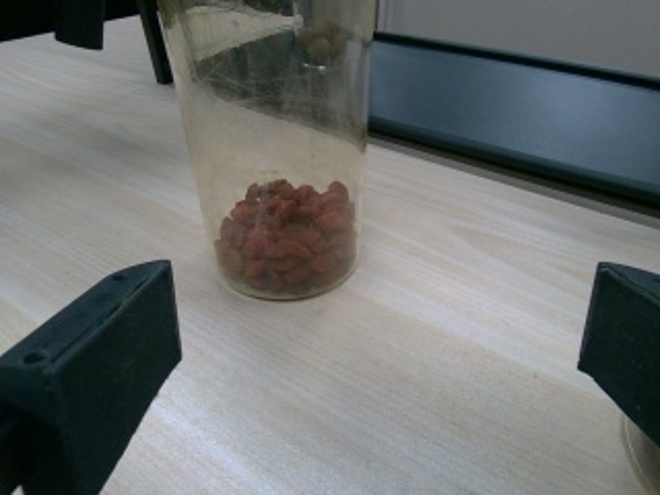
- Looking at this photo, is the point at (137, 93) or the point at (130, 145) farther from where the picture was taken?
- The point at (137, 93)
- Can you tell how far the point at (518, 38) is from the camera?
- 59.2 inches
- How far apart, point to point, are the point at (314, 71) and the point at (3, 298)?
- 6.1 inches
